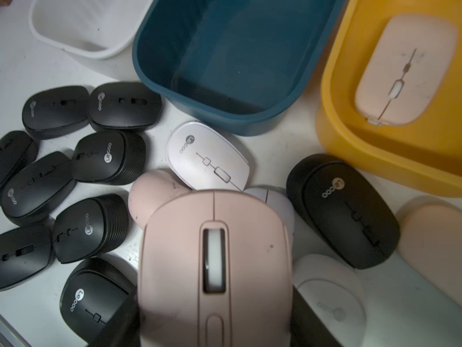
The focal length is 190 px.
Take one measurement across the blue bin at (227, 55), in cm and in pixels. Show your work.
Actual span: about 15.3 cm
Opposite edges: (134, 67), (314, 67)
Span in the image = 314 - 134 = 180 px
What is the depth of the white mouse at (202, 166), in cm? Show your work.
Actual span: about 5.8 cm
Opposite edges: (188, 185), (225, 139)
Span in the image = sqrt((225 - 188)^2 + (185 - 139)^2) = 59 px
Distance from the camera = focal length * actual span / span in the image = 190 * 5.8 / 59 = 18.7 cm
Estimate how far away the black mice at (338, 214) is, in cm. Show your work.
Actual span: about 5.7 cm
Opposite edges: (320, 233), (369, 184)
Span in the image = sqrt((369 - 320)^2 + (233 - 184)^2) = 69 px
Distance from the camera = focal length * actual span / span in the image = 190 * 5.7 / 69 = 15.7 cm
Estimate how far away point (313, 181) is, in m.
0.168
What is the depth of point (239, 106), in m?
0.220
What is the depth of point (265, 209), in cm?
7.4
